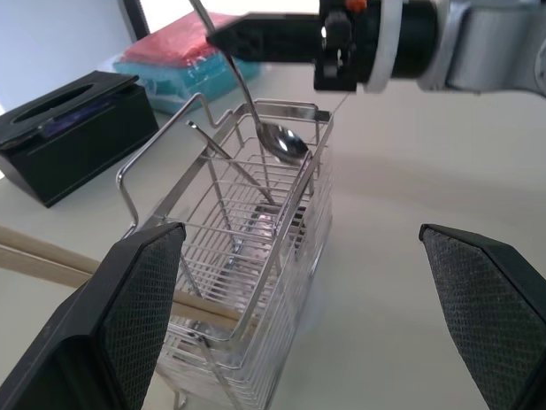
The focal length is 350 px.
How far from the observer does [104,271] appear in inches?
2.67

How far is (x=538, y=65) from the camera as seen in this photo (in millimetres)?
216

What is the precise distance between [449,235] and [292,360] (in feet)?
0.722

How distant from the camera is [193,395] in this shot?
24.9 centimetres

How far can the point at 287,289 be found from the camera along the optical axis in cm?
24.0

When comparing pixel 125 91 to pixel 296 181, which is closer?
pixel 296 181

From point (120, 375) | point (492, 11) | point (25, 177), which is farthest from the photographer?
point (25, 177)

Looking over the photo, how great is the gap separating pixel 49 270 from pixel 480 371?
6.39 inches

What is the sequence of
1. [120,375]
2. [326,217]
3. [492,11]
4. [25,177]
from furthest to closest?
[25,177]
[326,217]
[492,11]
[120,375]

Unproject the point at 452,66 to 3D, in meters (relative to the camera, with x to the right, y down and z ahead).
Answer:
(0.116, -0.089, 0.226)

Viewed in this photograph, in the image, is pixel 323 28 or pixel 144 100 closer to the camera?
pixel 323 28

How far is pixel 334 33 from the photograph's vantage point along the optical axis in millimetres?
207

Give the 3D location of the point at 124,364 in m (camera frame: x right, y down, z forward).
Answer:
(-0.027, 0.029, 0.063)

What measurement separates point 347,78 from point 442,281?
17.2cm

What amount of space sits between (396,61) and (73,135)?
0.414 metres

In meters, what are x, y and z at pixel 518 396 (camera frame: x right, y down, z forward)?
(0.045, 0.035, 0.063)

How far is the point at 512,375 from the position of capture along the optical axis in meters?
0.065

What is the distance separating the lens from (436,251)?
0.312 feet

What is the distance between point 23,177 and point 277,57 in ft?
1.239

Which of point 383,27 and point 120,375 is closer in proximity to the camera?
point 120,375

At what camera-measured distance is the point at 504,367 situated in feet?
0.220

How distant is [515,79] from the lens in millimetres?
224

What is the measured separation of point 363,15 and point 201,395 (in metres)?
0.269
